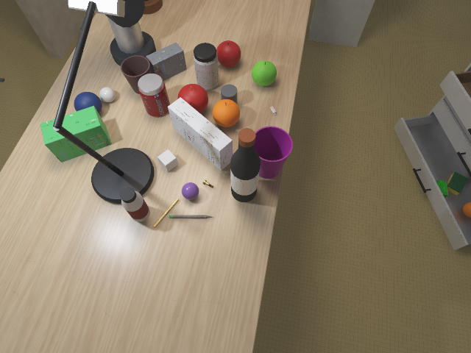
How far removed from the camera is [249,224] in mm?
747

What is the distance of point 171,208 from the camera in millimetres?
759

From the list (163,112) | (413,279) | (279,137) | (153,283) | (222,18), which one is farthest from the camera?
(413,279)

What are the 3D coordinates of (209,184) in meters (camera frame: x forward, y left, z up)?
(0.783, 0.061, -0.020)

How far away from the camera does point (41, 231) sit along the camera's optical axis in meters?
0.740

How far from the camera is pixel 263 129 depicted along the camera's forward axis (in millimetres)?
739

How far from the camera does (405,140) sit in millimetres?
1648

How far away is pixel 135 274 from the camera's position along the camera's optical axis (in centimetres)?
69.7

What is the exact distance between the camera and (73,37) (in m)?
2.032

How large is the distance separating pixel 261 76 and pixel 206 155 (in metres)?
0.265

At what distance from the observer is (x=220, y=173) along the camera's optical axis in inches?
31.72

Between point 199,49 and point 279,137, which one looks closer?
point 279,137

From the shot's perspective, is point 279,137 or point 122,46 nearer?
point 279,137

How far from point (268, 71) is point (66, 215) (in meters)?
0.609

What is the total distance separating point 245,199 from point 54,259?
0.429 meters

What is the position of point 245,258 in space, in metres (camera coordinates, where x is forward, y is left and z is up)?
(0.712, -0.021, -0.175)

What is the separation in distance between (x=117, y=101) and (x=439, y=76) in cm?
183.6
